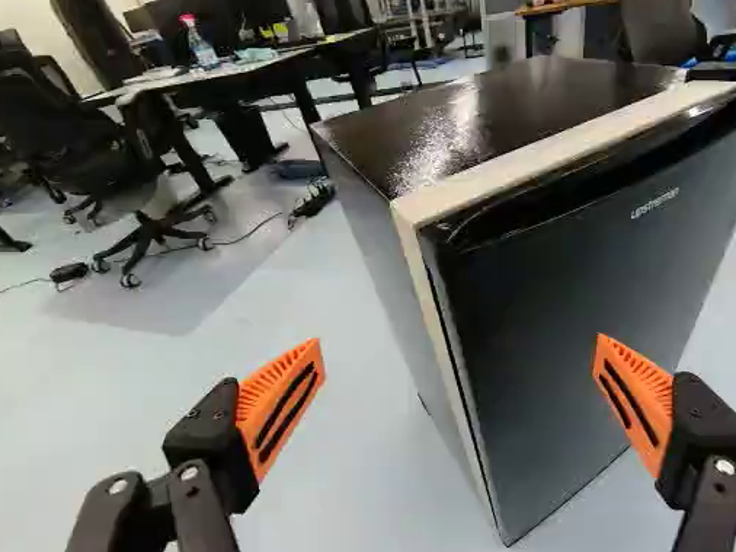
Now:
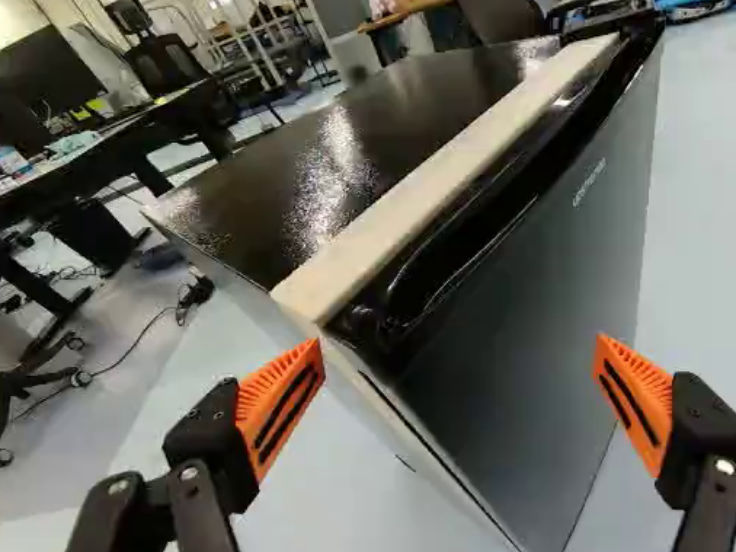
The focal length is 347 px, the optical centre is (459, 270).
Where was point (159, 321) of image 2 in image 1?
[274, 220]
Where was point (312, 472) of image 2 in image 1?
[349, 380]
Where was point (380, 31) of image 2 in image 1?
[536, 17]
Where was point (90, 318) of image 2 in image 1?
[225, 200]
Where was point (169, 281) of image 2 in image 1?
[291, 191]
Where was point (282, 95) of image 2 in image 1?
[428, 57]
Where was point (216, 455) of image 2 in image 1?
on the gripper
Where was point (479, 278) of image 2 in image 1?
[530, 238]
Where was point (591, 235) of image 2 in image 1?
[645, 250]
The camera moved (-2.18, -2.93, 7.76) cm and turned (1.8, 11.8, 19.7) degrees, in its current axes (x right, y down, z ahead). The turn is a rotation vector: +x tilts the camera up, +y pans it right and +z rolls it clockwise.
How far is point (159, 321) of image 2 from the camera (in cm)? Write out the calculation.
In image 1: (274, 220)
Lens distortion: small
With the camera's turn undone = (274, 220) rotated by (-1.8, -11.8, -19.7) degrees = (165, 313)
Parallax in y = 313 - 321 = -8 px, too small to triangulate
Depth by eye ≈ 179.5 cm
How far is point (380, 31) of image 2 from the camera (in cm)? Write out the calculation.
In image 1: (536, 17)
Lens distortion: small
With the camera's turn undone = (536, 17) rotated by (-1.8, -11.8, -19.7) degrees = (378, 34)
Parallax in y = 34 - 31 = 3 px, too small to triangulate
Depth by eye ≈ 271.5 cm
